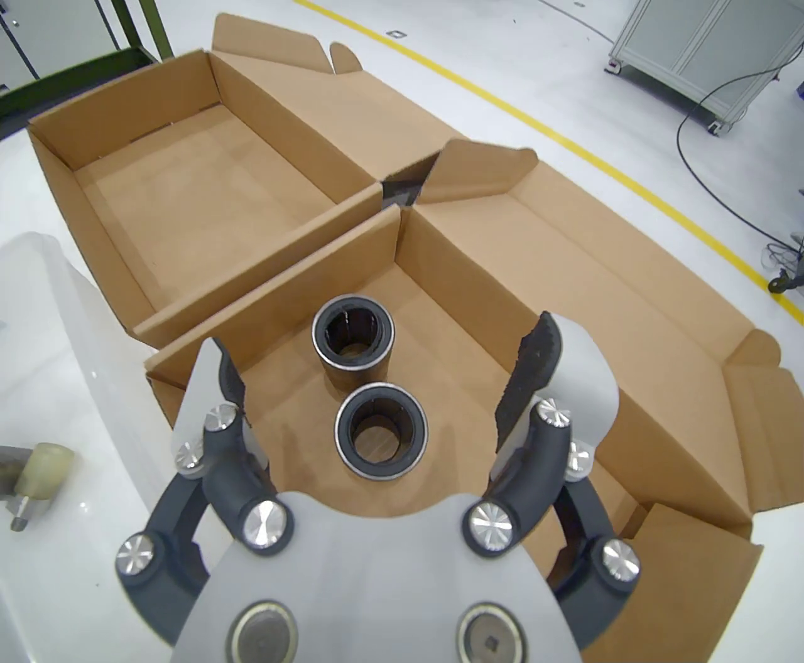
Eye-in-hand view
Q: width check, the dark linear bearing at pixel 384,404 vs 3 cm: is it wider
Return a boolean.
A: True
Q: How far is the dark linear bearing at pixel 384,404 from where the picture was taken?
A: 7.2 in.
